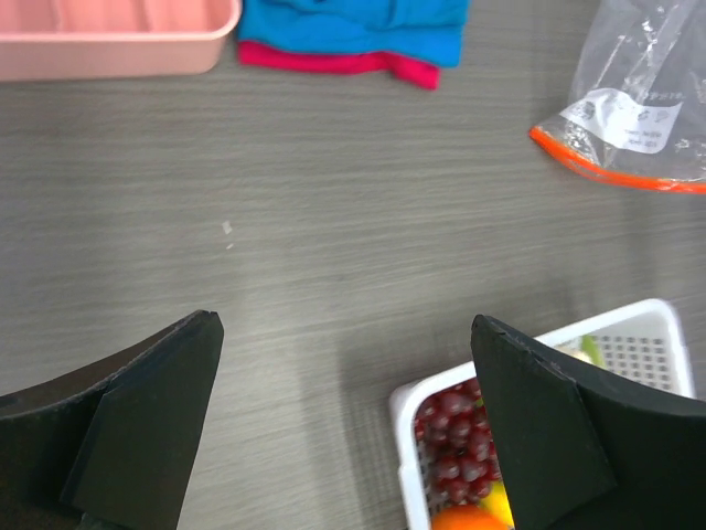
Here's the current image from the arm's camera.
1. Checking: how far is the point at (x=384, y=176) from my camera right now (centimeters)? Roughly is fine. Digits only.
46
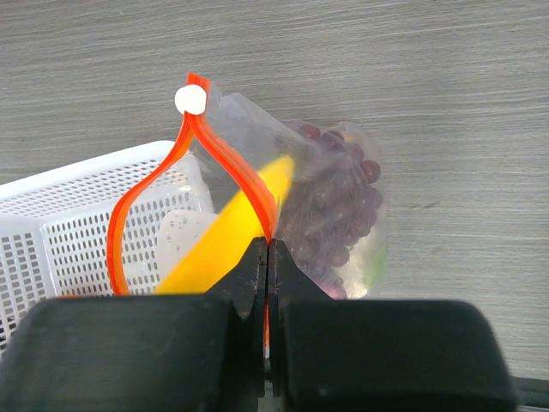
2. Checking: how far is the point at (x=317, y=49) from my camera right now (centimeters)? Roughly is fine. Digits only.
39
